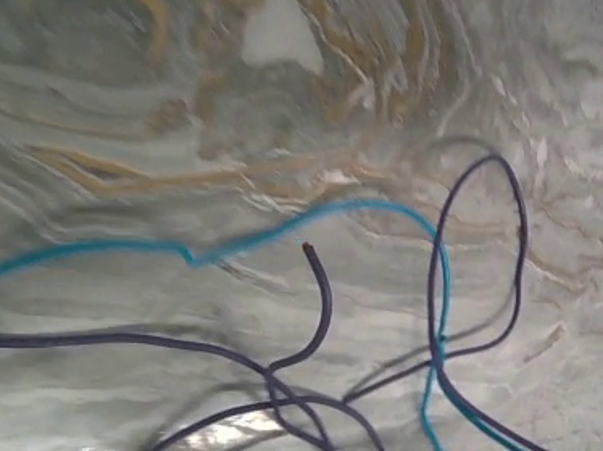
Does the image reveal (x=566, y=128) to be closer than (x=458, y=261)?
No

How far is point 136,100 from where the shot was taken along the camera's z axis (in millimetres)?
135

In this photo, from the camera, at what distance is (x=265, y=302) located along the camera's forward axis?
157 millimetres

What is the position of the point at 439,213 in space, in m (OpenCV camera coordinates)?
(0.041, -0.004, 0.185)

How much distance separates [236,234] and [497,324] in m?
0.103

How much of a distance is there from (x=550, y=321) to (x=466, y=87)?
9.6 cm

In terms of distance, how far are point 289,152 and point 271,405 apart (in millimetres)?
64

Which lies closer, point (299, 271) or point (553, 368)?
point (299, 271)

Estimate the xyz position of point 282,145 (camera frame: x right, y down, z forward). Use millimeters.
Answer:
(-4, -19, 154)

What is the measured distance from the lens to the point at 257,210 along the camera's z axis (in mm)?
152

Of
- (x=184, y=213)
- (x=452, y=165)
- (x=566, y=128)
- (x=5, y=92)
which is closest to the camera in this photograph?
(x=5, y=92)

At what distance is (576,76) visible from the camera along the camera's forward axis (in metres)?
0.212

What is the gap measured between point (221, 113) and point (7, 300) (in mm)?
58

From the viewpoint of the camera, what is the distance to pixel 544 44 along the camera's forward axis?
0.200 meters

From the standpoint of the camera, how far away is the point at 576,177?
0.720 ft

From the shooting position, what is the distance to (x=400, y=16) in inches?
6.60

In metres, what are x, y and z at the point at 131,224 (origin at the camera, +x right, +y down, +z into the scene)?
(-0.035, 0.000, 0.137)

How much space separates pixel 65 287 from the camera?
0.432ft

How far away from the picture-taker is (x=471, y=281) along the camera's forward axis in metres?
0.197

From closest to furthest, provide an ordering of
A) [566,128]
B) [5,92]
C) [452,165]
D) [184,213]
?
[5,92] < [184,213] < [452,165] < [566,128]

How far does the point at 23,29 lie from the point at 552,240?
6.80 inches

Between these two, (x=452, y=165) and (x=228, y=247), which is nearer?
(x=228, y=247)

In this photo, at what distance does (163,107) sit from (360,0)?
5.8cm
